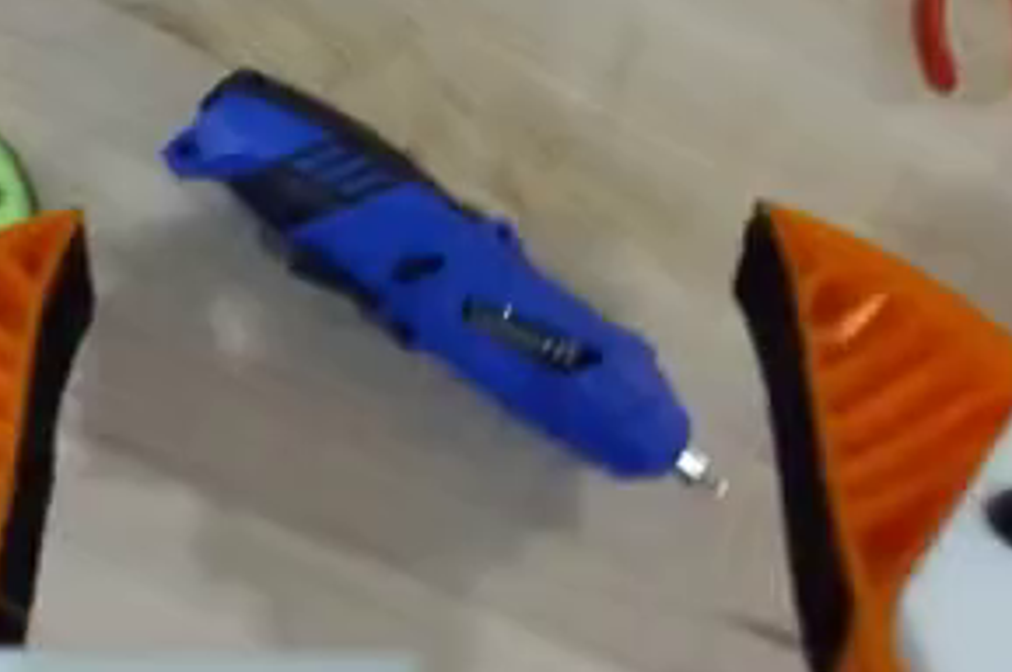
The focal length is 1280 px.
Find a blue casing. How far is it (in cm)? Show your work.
Location: (404, 250)
Edges: (202, 110), (688, 447)
Size in pixels = √((688 - 202)² + (447 - 110)²) = 591 px
True size ≈ 20.0 cm
Depth = focal length · true size / size in pixels = 1280 · 20.0 / 591 = 43.3 cm
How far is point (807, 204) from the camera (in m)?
0.50
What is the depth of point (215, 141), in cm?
41.2
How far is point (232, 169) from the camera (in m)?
0.42
